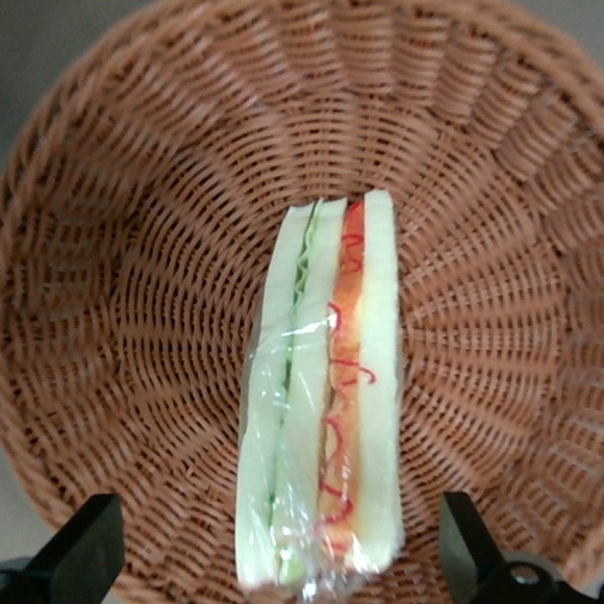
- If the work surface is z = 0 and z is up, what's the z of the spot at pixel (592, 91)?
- 58 millimetres.
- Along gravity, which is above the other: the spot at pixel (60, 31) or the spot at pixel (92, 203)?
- The spot at pixel (92, 203).
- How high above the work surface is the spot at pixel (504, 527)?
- 30 millimetres.
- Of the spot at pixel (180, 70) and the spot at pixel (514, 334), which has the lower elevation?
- The spot at pixel (514, 334).
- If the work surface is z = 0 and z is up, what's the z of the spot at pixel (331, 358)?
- 88 millimetres.
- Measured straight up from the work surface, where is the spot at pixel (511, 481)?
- 20 millimetres.
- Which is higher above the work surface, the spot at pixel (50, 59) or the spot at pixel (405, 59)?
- The spot at pixel (405, 59).
